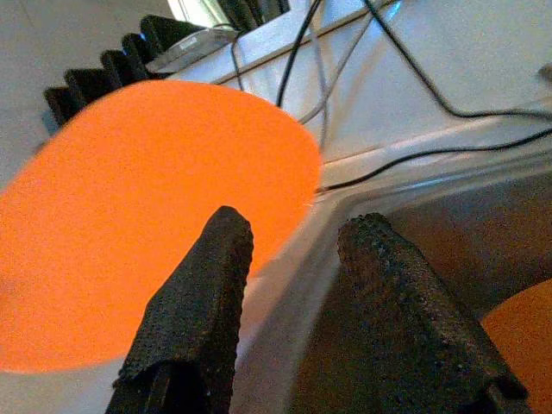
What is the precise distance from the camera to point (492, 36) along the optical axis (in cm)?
37.1

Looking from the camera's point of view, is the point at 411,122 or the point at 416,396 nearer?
the point at 416,396

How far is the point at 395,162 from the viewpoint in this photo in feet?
1.45

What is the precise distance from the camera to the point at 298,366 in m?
0.20

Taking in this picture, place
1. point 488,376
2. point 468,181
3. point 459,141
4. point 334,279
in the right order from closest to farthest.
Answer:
point 488,376 → point 334,279 → point 468,181 → point 459,141

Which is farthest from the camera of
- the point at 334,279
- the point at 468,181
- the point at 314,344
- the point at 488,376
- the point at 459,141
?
the point at 459,141

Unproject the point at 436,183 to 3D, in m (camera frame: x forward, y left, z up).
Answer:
(0.367, -0.172, 0.020)

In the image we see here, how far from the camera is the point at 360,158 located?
1.527ft

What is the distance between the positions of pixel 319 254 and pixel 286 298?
6.7cm

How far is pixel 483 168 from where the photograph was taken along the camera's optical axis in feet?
1.16

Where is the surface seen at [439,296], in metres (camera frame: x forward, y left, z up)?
(0.066, -0.031, -0.018)

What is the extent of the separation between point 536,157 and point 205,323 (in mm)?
384

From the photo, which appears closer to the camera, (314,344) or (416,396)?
(416,396)

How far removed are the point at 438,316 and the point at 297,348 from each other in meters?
0.16

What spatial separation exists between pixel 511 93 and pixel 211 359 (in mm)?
451

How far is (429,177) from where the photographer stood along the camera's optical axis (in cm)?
38.3

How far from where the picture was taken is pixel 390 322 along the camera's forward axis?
0.239 feet

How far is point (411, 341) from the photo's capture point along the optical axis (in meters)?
0.07

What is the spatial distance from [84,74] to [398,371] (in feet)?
2.56

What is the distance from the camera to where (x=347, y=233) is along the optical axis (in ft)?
0.34

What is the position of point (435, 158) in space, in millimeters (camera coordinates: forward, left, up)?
(420, -194, 54)

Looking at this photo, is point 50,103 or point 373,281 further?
point 50,103
